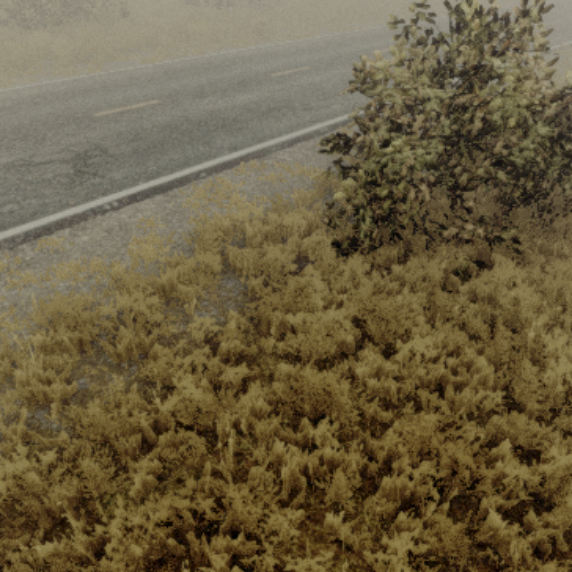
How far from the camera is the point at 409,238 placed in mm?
8491

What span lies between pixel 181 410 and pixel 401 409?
247 cm

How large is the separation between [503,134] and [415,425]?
13.1ft

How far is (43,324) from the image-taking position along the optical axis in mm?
5982

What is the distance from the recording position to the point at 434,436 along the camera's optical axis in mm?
4853

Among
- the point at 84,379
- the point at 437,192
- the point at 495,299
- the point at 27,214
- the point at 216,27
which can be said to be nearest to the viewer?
the point at 84,379

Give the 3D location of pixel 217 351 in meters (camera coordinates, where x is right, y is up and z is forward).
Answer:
(-0.85, -0.86, 6.43)

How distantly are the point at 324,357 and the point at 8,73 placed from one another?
14763mm

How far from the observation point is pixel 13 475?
4.71 metres

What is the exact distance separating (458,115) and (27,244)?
6.65m

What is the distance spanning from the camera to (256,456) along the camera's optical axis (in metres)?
5.08

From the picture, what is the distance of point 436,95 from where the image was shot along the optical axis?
709 cm

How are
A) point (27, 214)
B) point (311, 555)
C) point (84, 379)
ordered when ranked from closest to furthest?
point (311, 555), point (84, 379), point (27, 214)

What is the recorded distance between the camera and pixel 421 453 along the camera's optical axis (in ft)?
16.3

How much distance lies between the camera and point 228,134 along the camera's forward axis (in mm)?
11874

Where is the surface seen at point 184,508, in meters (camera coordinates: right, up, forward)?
(-0.89, -1.98, 4.37)

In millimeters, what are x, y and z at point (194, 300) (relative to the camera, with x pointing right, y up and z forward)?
(-1170, -227, 6670)

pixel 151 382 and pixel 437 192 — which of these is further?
pixel 437 192

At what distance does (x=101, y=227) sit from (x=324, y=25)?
67.0 ft

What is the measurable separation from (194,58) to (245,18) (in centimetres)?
843

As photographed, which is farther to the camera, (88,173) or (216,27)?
(216,27)

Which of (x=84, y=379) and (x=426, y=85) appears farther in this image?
(x=426, y=85)

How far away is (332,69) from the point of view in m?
16.9
